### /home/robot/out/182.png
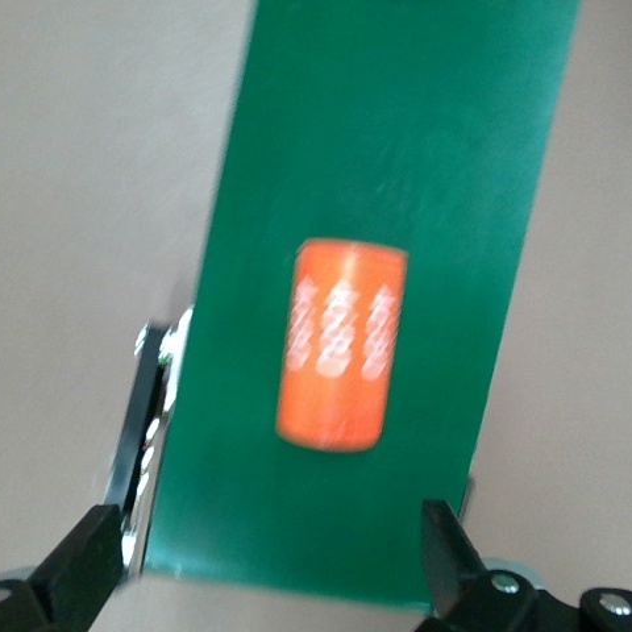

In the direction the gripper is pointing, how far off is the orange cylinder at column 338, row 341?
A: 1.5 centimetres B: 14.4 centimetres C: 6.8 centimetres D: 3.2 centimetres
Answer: C
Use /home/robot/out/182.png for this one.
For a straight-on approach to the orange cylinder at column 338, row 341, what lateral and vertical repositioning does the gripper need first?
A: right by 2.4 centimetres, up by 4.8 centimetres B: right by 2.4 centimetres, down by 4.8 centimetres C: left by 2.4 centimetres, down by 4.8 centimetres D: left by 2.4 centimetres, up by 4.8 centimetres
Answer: A
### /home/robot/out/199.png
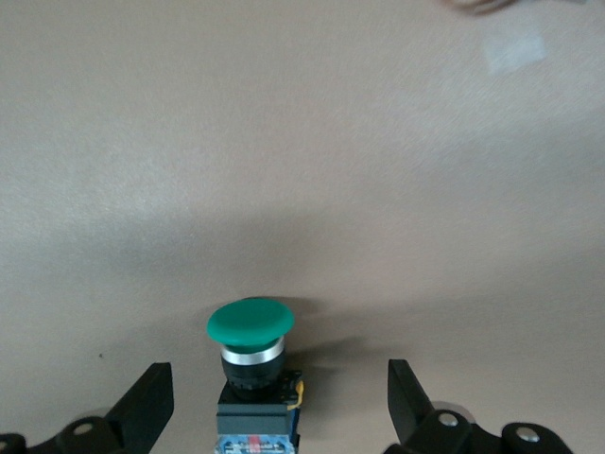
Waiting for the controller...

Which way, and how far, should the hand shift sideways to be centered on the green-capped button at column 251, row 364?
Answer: left by 1.3 centimetres
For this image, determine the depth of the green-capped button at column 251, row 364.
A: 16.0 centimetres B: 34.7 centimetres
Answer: A
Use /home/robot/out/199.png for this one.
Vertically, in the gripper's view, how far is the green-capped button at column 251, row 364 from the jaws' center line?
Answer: up by 0.4 centimetres
